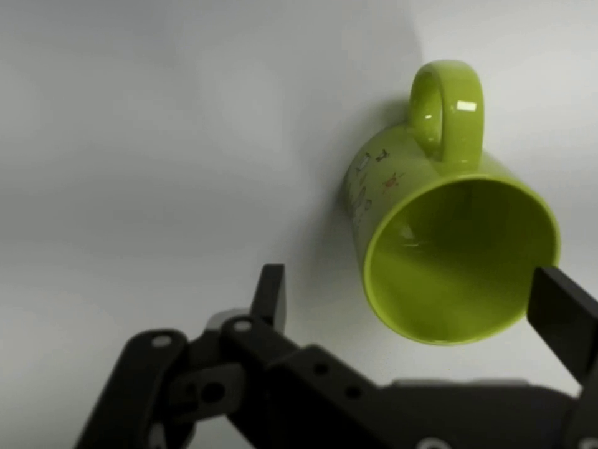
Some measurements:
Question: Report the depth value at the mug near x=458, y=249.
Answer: 25.3 cm

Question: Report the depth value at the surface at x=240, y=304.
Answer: 31.6 cm

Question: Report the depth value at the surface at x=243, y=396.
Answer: 11.8 cm

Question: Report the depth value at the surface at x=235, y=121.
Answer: 25.8 cm

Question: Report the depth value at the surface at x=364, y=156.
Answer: 25.0 cm

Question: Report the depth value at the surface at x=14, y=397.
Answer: 35.3 cm

